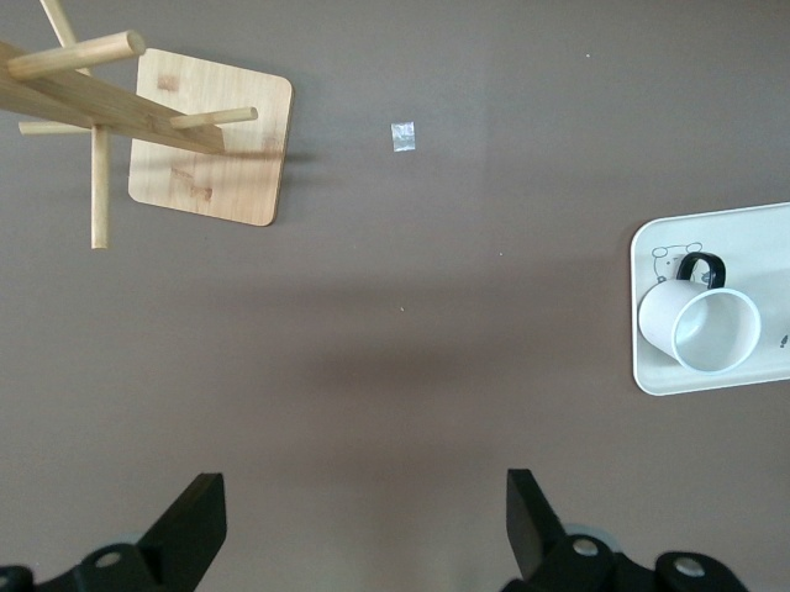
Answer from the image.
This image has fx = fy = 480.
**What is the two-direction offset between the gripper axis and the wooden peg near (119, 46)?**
left: 0.108 m, up: 0.166 m

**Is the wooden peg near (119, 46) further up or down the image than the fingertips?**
up

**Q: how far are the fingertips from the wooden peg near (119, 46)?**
0.204 m

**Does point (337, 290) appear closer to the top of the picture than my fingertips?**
yes

